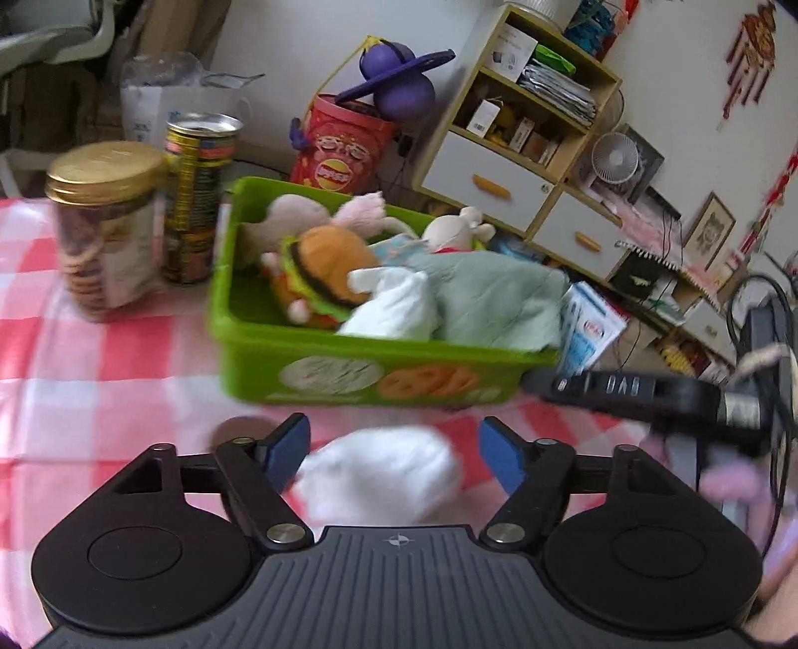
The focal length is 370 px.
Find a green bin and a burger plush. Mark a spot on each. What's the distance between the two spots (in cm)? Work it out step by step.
Green bin: pixel (273, 361), depth ≈ 19.0 cm
Burger plush: pixel (311, 266), depth ≈ 24.0 cm
Gap in the image plane ≈ 6.0 cm
Depth gap = 24.0 - 19.0 = 5.0 cm
Total distance = √(gap in the image plane² + depth gap²) = √(6.0² + 5.0²) = 7.8 cm
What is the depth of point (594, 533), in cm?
5.5
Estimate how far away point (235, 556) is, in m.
0.05
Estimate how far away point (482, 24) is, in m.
0.77
